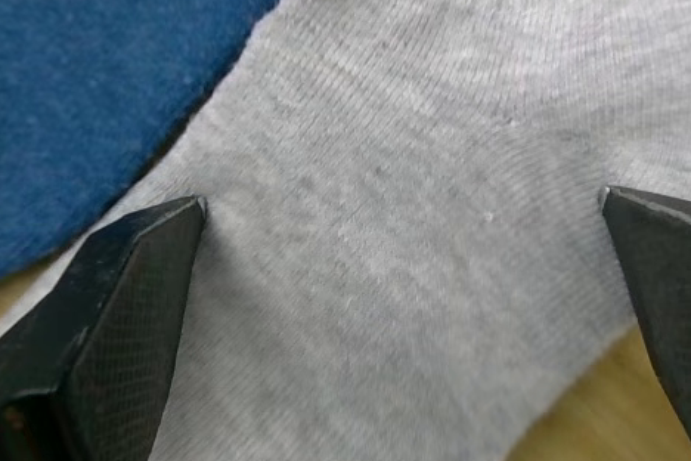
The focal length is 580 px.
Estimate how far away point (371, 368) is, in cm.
10.0
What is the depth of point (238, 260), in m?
0.102
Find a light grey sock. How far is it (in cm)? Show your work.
Location: (408, 144)
Edges: (246, 48), (586, 366)
Span in pixels = sqrt((586 - 246)^2 + (366 - 48)^2) = 466 px
True span ≈ 8.4 cm
Depth = focal length * true span / span in pixels = 580 * 8.4 / 466 = 10.5 cm
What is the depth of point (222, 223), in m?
0.104
